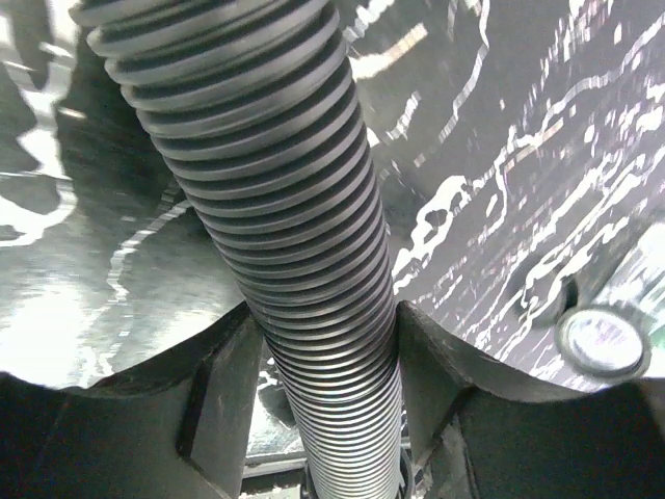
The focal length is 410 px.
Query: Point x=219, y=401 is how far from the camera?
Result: approximately 9.1 cm
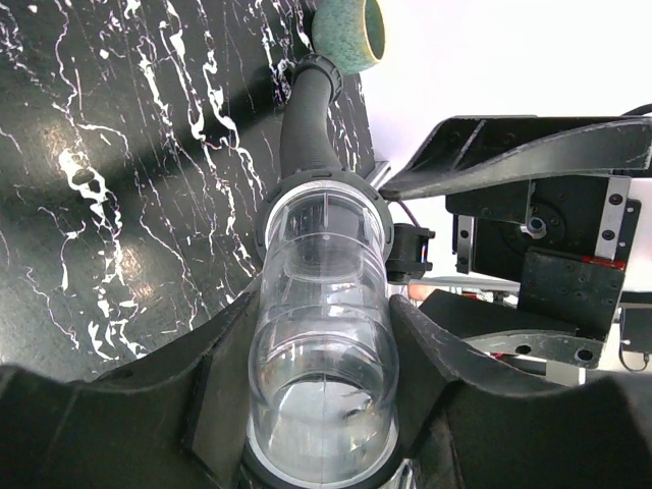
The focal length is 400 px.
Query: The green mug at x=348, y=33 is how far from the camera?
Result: approximately 53.3 cm
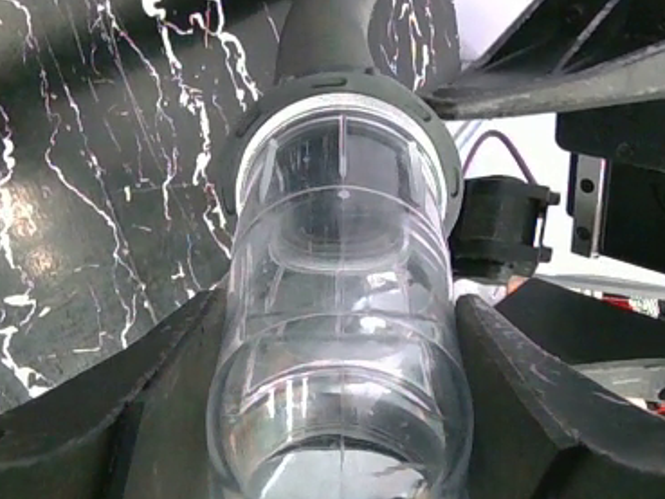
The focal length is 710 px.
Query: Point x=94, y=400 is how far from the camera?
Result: approximately 8.7 cm
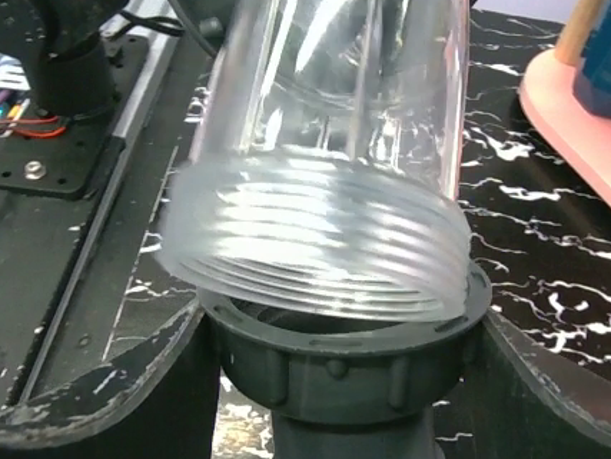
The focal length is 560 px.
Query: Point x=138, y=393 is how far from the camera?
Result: approximately 8.5 cm
